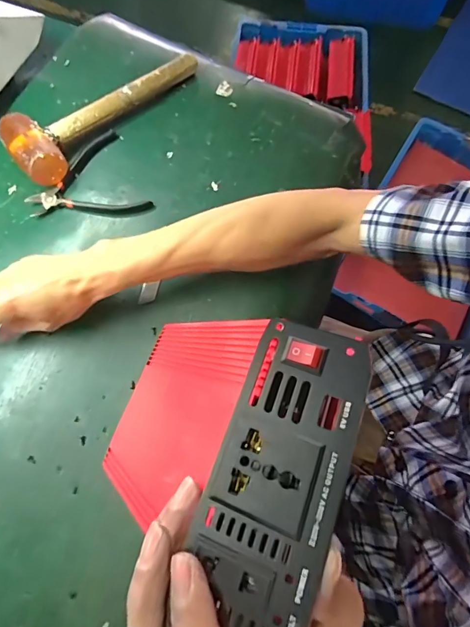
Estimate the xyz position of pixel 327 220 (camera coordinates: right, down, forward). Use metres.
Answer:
(0.088, -0.090, 0.363)

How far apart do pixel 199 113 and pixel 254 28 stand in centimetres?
82.8

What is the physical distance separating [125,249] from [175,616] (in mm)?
304

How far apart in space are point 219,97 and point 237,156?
0.103 meters

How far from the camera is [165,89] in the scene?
0.515 m

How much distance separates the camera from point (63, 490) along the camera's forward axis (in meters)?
0.407

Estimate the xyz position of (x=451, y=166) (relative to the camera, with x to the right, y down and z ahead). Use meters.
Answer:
(0.620, -0.426, 1.079)

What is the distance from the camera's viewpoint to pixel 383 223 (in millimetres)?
328

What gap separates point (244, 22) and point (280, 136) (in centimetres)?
88.2

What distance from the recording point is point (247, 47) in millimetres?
1098

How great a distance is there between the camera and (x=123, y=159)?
502 millimetres

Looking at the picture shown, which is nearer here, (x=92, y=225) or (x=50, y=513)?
(x=50, y=513)

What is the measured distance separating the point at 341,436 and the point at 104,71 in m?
0.618

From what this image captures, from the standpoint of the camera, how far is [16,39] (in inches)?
18.77

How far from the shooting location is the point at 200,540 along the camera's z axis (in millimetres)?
175

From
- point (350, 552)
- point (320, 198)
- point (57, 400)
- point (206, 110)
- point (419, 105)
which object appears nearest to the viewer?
point (320, 198)

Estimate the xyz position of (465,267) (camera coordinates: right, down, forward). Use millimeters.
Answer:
(176, -37, 296)

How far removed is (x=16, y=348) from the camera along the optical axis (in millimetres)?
439

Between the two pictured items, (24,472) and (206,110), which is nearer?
(24,472)

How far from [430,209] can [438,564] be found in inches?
10.41

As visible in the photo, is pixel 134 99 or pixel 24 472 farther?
pixel 134 99

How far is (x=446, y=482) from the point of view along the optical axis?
0.306m

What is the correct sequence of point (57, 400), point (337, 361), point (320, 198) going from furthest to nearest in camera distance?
point (57, 400), point (320, 198), point (337, 361)
